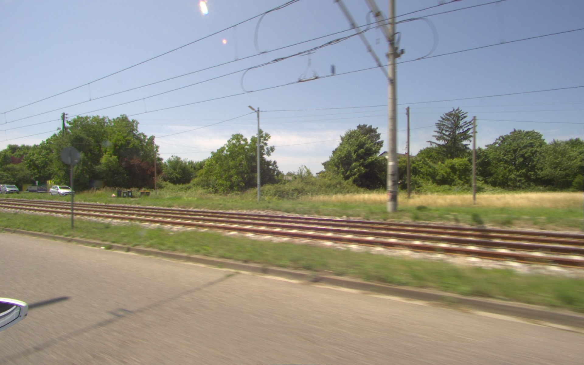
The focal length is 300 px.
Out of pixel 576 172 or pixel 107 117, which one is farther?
pixel 576 172

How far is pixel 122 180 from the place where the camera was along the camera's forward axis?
4547 centimetres

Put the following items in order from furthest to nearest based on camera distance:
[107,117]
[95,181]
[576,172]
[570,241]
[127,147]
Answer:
[576,172] > [107,117] > [127,147] > [95,181] > [570,241]

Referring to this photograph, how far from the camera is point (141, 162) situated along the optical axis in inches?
1928

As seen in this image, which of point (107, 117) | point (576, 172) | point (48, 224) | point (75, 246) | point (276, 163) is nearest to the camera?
point (75, 246)

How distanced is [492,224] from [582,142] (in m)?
97.7

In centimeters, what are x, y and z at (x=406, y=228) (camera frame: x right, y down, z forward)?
(430, 146, 1123)

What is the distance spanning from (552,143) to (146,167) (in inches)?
3348

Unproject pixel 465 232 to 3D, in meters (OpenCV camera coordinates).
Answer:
(5.95, 1.48, 10.29)

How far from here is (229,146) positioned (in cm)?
3848

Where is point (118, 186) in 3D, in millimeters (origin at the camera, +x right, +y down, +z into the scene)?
(-26968, -187, 46197)

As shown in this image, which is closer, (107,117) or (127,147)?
(127,147)

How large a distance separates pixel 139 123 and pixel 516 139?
88.3 meters

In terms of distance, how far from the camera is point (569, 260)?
19.8 ft

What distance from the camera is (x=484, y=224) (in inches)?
431

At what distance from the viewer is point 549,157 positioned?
67.3 meters

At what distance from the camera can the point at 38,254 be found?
7.02 m

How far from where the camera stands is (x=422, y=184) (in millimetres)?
53410

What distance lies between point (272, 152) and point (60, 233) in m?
31.6

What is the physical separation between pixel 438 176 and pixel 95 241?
60.0 meters

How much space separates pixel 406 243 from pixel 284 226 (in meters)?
4.09

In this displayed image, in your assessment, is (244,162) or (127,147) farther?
(127,147)

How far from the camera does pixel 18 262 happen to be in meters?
6.23
